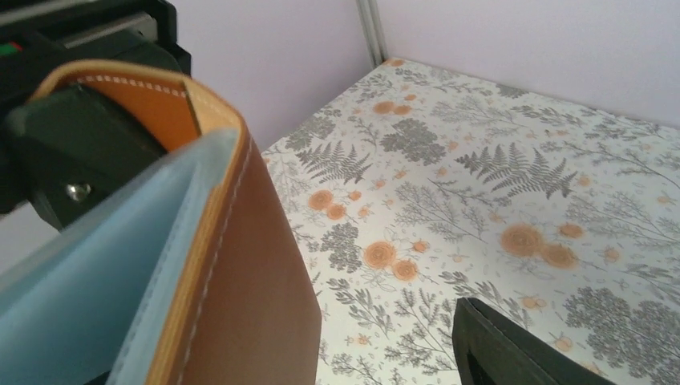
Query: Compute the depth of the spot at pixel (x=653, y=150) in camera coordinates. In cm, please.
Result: I'd estimate 43.6 cm.
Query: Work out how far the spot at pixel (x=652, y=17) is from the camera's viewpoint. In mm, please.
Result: Somewhere near 400 mm.
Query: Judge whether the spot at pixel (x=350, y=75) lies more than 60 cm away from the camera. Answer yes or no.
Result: yes
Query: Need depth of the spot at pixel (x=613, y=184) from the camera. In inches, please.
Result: 16.6 in from the camera.
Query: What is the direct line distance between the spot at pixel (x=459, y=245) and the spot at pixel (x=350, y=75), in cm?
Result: ~50.7 cm
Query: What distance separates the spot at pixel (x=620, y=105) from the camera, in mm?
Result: It's about 486 mm away.
